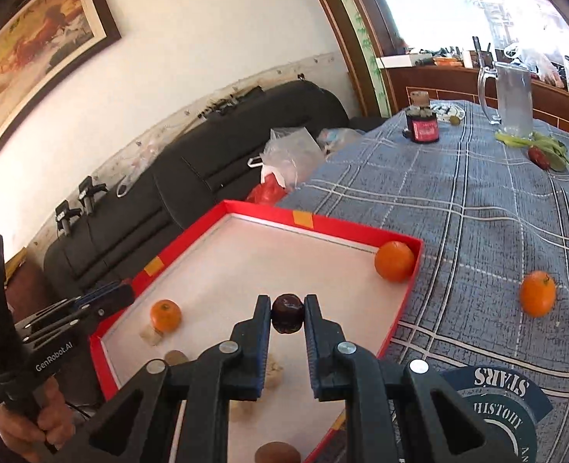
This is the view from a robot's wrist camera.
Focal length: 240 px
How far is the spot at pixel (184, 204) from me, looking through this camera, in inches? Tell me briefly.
Depth: 37.3 inches.

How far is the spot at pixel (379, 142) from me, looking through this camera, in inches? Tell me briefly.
Depth: 14.9 inches.

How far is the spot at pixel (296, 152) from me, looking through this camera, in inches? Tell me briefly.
Depth: 28.9 inches.

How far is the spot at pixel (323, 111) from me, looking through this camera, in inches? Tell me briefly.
Depth: 45.5 inches.

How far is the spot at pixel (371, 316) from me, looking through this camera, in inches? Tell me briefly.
Depth: 6.3 inches.

